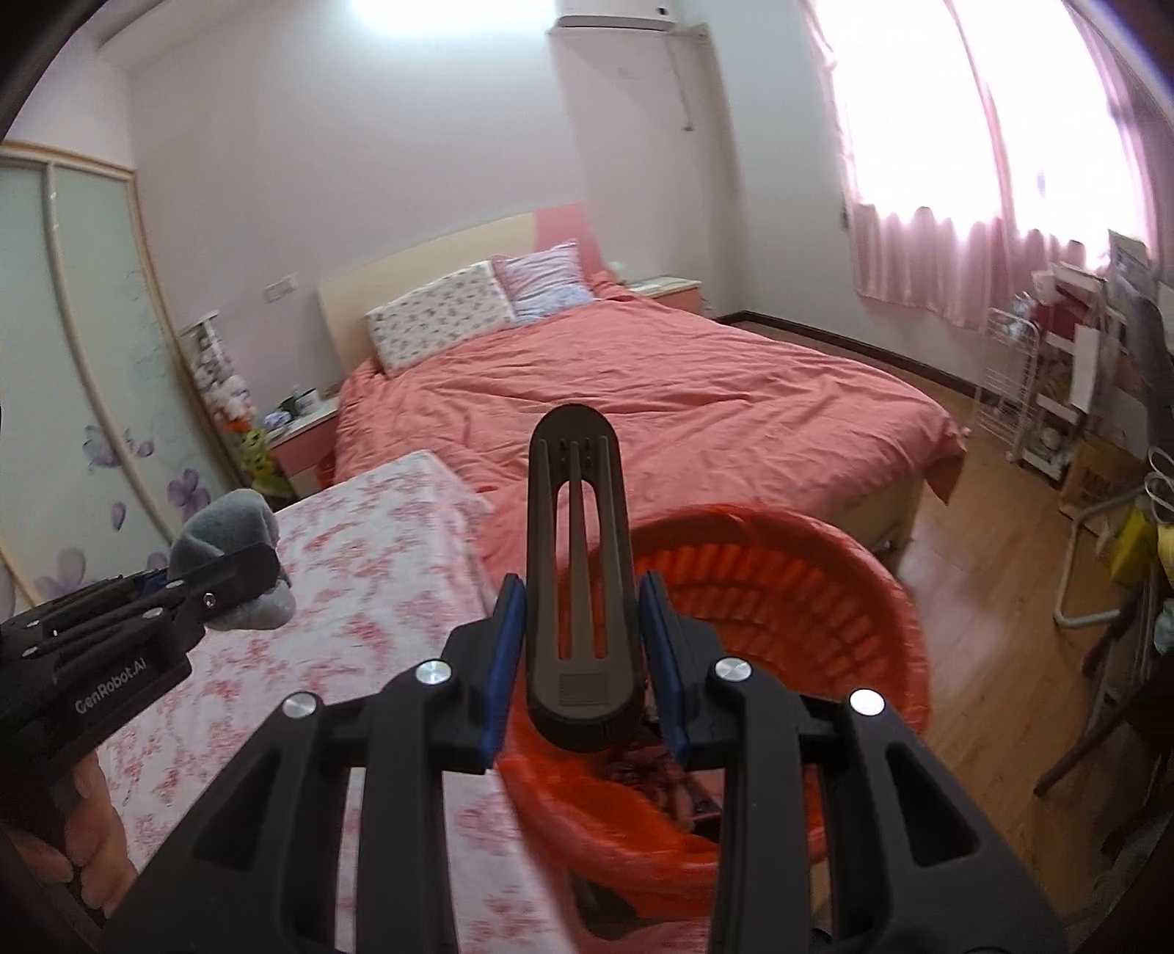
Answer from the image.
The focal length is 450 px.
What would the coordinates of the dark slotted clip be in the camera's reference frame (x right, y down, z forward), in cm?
(-0.1, 2.7, 12.1)
